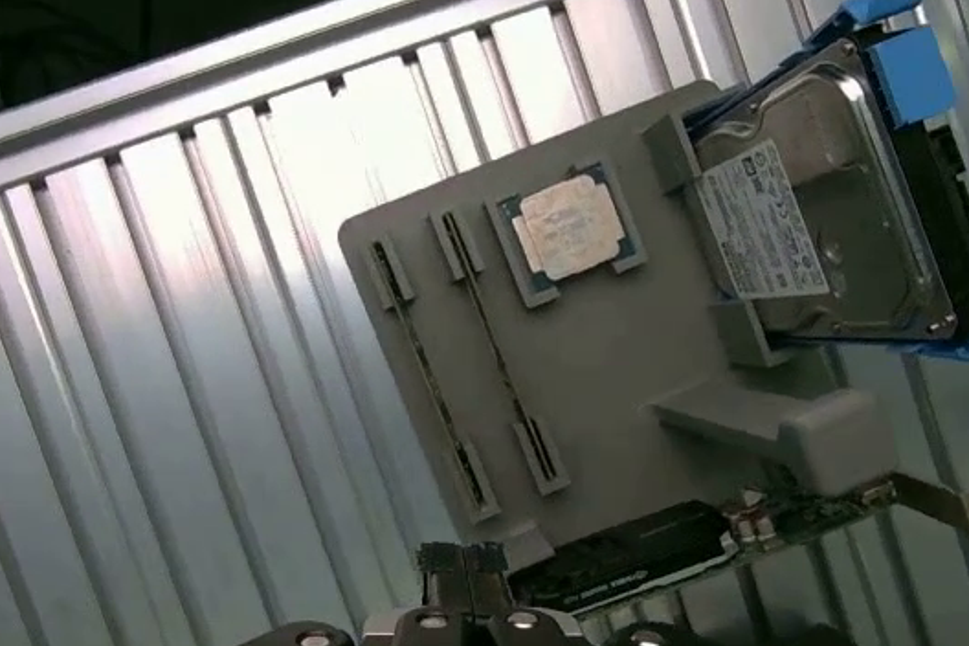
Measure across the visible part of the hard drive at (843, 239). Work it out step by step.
True size ≈ 10.1 cm
Opposite edges: (783, 72), (879, 340)
Size in pixels = sqrt((879 - 783)^2 + (340 - 72)^2) = 285 px
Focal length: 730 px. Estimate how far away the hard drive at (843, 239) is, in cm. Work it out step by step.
Depth = focal length * true size / size in pixels = 730 * 10.1 / 285 = 25.9 cm
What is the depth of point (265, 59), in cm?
36.3
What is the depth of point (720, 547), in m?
0.292
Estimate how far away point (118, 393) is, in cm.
36.5
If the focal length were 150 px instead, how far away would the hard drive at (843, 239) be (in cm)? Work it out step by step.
Depth = focal length * true size / size in pixels = 150 * 10.1 / 285 = 5.3 cm
